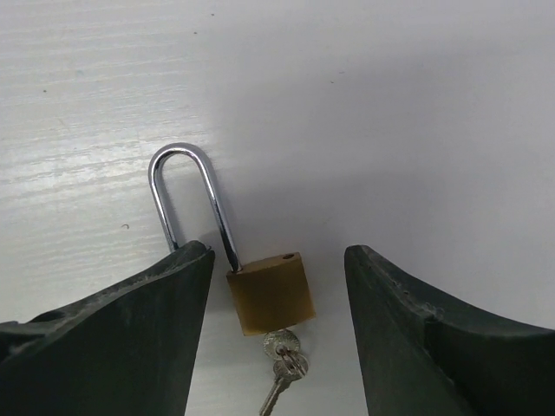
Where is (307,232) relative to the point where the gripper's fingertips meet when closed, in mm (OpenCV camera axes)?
(13, -7, 10)

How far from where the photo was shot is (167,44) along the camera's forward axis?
5.64 inches

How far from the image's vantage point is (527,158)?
0.16m

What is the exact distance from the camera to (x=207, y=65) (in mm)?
146

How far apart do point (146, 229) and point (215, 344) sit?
0.192ft

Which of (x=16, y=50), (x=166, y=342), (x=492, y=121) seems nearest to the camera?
(x=166, y=342)

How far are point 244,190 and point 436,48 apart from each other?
0.323 ft

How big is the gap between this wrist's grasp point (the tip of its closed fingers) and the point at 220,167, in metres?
0.04

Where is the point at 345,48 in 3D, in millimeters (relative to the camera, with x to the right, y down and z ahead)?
(27, -64, 149)

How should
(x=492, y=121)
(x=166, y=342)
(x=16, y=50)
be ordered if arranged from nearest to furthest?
(x=166, y=342) → (x=16, y=50) → (x=492, y=121)

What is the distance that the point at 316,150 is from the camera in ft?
0.51

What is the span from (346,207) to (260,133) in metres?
0.05

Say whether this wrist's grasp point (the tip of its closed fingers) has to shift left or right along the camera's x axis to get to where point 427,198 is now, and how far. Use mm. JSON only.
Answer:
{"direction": "right", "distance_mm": 66}

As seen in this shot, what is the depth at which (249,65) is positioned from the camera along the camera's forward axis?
0.482ft

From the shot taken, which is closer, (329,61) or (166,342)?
(166,342)

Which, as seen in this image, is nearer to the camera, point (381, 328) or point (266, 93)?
point (381, 328)

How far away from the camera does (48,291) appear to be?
0.504ft

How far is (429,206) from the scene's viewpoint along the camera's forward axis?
16.3 centimetres

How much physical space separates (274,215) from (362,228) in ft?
0.13

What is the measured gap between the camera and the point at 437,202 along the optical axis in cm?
16.3

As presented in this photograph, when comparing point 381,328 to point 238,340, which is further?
point 238,340

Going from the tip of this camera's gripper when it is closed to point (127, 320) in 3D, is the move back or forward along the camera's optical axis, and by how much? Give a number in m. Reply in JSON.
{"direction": "back", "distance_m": 0.073}

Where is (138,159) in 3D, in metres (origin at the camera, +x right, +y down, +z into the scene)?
(-0.055, -0.019, 0.149)

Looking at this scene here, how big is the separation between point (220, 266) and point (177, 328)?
0.05 m

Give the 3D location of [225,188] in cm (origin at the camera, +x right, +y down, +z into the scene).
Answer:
(-2.1, -0.8, 15.4)

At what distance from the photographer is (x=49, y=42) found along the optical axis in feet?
0.46

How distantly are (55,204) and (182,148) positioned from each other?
0.181ft
